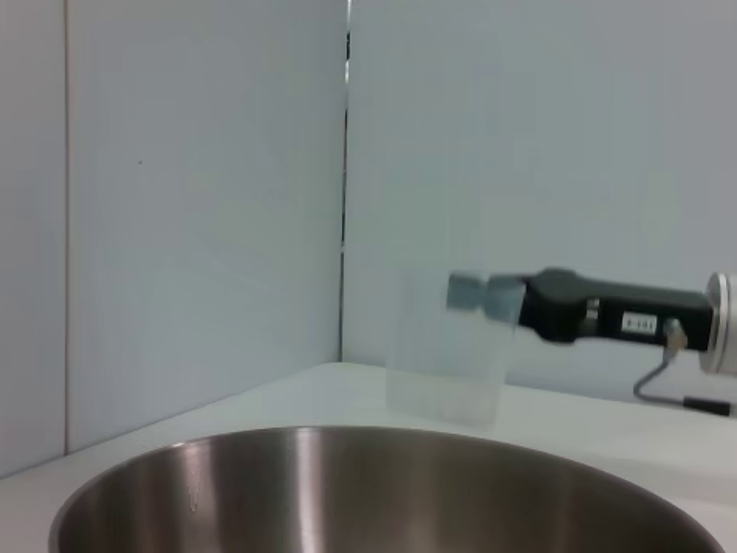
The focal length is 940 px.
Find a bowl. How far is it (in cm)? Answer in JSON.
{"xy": [389, 515], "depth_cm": 40.9}
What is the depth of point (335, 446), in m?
0.420
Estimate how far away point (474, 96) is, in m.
0.904
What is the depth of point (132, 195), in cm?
70.1
